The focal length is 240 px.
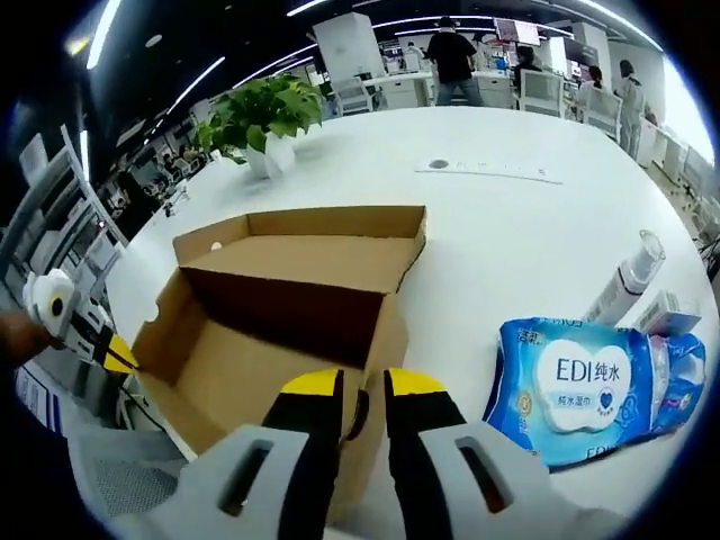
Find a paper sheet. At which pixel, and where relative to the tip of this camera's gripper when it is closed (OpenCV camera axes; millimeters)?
(489,169), offset (230, -237, 243)

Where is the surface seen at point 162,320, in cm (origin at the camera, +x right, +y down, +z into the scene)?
(-26.4, 7.2, 22.7)

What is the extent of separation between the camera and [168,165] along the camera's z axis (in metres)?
4.131

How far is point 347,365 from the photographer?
20.0 cm

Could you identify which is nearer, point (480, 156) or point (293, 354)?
point (293, 354)

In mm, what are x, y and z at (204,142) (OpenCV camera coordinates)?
(-418, -330, 466)

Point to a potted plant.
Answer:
[262,113]

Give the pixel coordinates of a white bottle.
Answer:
[628,273]

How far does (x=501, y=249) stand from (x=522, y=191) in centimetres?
14.9

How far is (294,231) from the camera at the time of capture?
350 mm

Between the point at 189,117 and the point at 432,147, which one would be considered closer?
the point at 432,147

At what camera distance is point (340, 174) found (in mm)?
490

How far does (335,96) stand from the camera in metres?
2.674

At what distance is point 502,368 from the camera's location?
14.5 centimetres

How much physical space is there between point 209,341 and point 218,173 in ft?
3.440

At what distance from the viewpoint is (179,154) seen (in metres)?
4.341

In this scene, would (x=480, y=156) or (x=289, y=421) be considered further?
(x=480, y=156)

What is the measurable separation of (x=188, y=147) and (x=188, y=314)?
6759mm

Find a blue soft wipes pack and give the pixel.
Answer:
[579,388]

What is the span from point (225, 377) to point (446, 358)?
233mm

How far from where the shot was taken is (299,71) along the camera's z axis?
13.687 feet
